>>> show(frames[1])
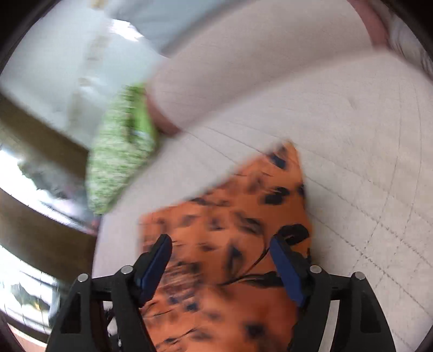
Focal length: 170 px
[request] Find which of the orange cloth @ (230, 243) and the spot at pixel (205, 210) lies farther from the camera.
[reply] The spot at pixel (205, 210)
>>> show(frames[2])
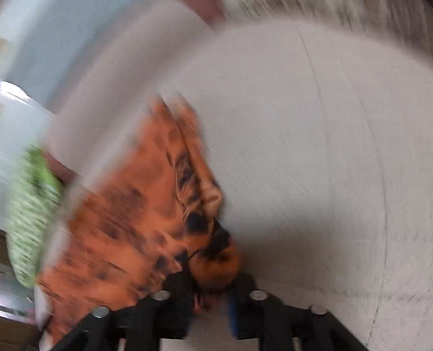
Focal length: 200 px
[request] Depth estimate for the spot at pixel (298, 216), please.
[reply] 10.9 cm
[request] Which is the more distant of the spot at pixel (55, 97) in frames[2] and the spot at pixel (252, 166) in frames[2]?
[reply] The spot at pixel (55, 97) in frames[2]
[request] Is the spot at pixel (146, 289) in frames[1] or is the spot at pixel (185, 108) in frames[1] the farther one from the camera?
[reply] The spot at pixel (185, 108) in frames[1]
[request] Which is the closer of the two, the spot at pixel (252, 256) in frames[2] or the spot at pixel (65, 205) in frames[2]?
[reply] The spot at pixel (252, 256) in frames[2]
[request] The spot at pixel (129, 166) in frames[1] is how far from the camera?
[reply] 47.8 cm
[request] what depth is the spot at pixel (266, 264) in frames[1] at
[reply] 12.2 cm
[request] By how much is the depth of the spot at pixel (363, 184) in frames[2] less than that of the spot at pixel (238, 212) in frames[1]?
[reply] 7.2 cm
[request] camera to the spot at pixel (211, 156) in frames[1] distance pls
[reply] 31.6 cm
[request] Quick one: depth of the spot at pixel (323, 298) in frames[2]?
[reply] 7.8 cm
